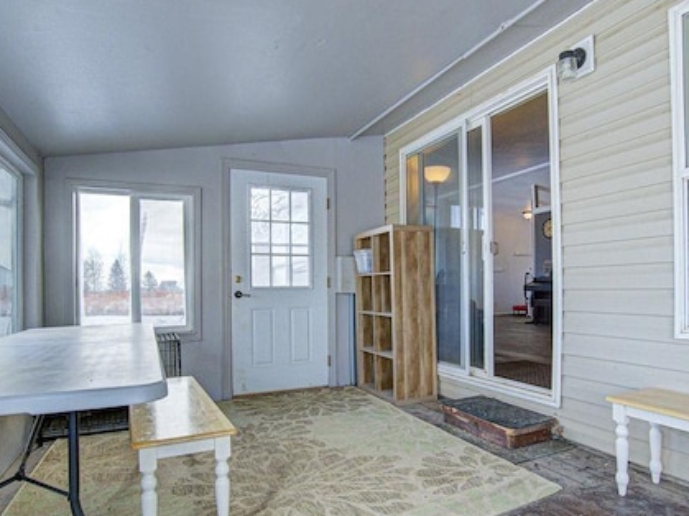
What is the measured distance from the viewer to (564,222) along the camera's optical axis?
2842 millimetres

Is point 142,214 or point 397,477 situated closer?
point 397,477

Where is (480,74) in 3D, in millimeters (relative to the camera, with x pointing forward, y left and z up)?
(3619, -1050, 1385)

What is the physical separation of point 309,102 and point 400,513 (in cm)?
294

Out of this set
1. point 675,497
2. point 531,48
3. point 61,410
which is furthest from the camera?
point 531,48

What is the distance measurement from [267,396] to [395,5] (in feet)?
10.9

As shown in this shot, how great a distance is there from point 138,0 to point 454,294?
2.91m

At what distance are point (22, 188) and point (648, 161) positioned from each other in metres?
4.17

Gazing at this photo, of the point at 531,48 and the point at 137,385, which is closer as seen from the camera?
the point at 137,385

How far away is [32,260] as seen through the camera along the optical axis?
12.3 feet

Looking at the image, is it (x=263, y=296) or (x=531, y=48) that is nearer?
(x=531, y=48)

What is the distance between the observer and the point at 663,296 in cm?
225

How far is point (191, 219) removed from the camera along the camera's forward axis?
4429mm

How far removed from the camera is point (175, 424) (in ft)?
6.39

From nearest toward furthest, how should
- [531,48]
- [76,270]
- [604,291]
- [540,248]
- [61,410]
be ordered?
[61,410] < [604,291] < [531,48] < [76,270] < [540,248]

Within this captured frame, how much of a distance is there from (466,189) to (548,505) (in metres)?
2.50

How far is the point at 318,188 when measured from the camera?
16.1 ft

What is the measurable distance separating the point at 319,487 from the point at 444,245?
95.2 inches

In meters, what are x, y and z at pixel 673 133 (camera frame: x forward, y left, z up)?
(2.25, -1.63, 0.61)

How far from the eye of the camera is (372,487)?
7.45 feet

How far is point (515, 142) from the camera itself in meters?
4.36

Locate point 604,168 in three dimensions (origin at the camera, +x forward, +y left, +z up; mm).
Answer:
(2601, -1478, 505)

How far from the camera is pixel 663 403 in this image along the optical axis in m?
1.95
